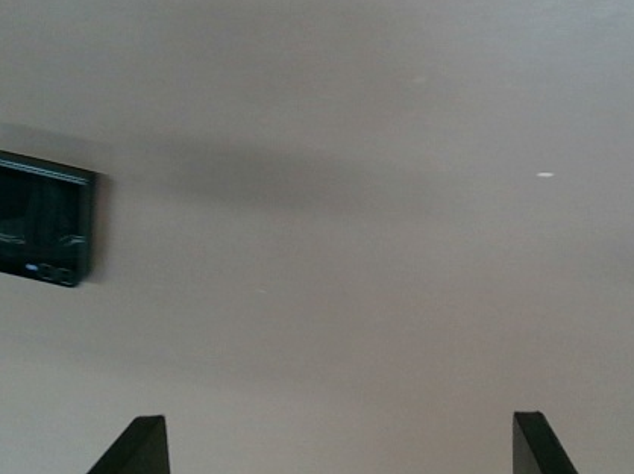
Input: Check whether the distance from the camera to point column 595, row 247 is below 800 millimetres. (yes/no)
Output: yes
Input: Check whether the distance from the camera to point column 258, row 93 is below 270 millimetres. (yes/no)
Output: no
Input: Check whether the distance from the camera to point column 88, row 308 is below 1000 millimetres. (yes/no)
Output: yes
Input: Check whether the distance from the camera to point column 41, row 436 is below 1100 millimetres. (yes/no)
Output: yes
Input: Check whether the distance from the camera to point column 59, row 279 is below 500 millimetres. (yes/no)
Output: yes
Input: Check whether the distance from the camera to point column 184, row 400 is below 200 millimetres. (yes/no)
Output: no
